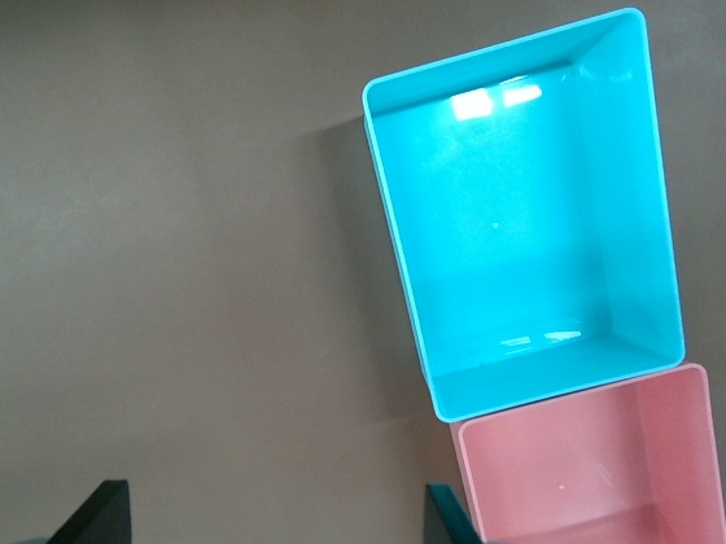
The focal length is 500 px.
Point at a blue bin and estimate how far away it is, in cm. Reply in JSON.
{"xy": [516, 148], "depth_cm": 52.6}
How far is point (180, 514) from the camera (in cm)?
60.2
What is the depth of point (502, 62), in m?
0.46
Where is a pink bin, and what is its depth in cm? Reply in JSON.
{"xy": [598, 479], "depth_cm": 59.1}
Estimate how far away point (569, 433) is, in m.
0.58
